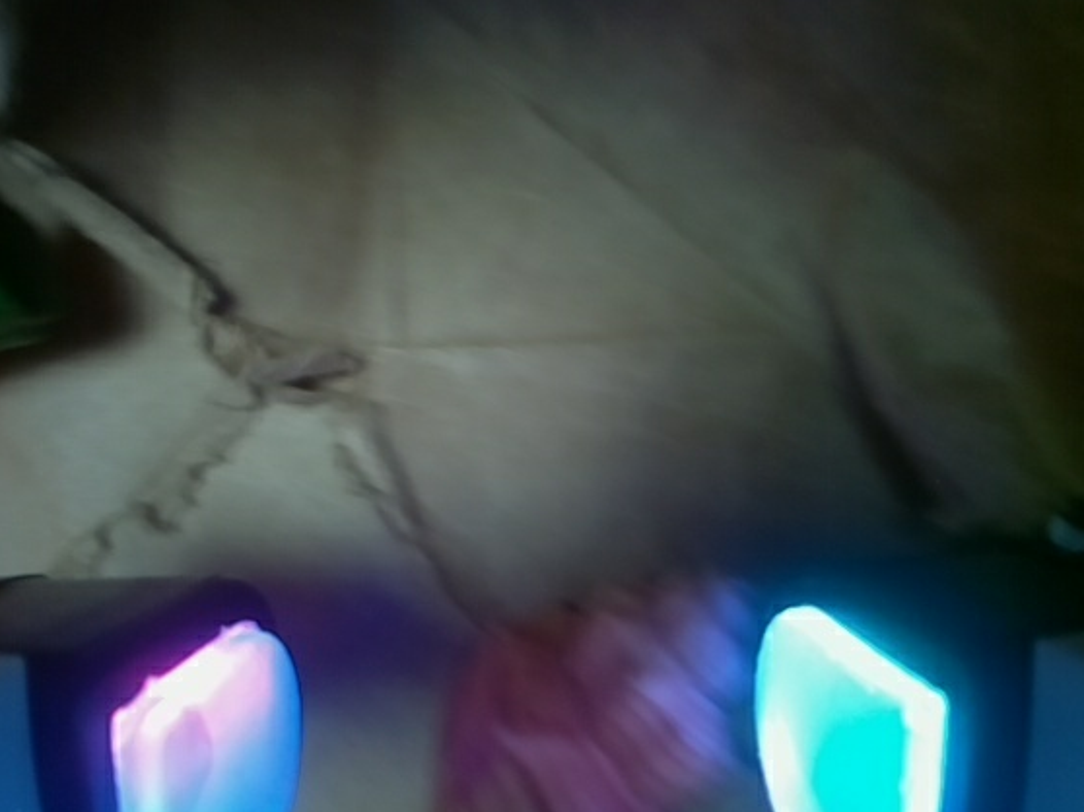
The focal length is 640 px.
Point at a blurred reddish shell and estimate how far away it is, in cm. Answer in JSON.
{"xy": [589, 727], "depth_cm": 8.4}
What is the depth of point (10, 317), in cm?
8.0
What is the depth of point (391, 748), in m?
0.084
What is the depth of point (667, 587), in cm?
8.4
